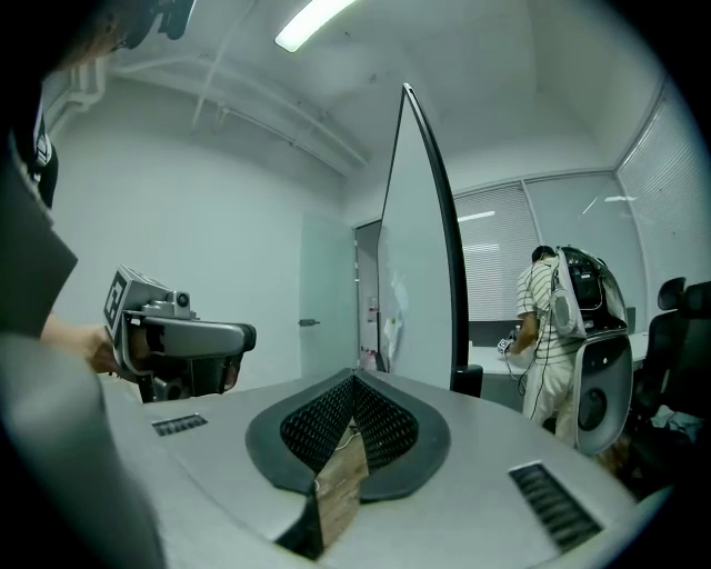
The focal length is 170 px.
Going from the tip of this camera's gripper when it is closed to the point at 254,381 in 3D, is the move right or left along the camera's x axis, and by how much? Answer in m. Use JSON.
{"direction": "left", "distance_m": 0.978}

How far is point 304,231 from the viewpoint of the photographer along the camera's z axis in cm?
193.4

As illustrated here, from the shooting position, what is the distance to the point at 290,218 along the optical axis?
1.83 m

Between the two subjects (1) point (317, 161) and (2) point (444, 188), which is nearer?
(2) point (444, 188)

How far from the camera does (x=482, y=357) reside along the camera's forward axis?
107.0 centimetres

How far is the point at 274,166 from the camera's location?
1.72 meters

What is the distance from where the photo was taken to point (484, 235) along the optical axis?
1399mm

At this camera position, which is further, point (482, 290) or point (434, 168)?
point (482, 290)

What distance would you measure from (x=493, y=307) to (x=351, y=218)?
6.889 feet

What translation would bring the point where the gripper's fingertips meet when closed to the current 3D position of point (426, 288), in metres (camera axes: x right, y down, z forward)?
(0.135, -0.042, 0.194)

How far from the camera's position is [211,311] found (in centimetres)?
117.7

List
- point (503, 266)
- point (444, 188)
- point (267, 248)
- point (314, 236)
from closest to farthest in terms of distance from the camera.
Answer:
point (444, 188), point (503, 266), point (267, 248), point (314, 236)

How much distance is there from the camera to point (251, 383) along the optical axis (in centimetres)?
131.2

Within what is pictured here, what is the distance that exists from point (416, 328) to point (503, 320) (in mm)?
1498

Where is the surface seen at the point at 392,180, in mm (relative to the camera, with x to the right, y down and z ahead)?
(129, -372, 555)

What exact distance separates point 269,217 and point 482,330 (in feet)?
8.03

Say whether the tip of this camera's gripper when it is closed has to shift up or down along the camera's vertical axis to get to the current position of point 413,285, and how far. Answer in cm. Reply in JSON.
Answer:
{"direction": "up", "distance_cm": 4.7}

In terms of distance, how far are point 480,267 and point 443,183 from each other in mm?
1613

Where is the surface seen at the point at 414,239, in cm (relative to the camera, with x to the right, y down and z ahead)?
(12.8, -9.5, 35.8)

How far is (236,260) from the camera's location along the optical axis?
137.9 cm

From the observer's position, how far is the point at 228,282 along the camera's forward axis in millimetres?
1310

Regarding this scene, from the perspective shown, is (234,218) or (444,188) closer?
(444,188)

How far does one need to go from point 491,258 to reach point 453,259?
1.65 m

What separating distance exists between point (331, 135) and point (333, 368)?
9.885ft

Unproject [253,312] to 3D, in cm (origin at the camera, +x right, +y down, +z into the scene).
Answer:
(-98.7, 29.1, 145.0)

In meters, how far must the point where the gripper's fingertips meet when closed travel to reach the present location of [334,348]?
2.06

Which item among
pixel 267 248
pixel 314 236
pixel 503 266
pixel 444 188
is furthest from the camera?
pixel 314 236
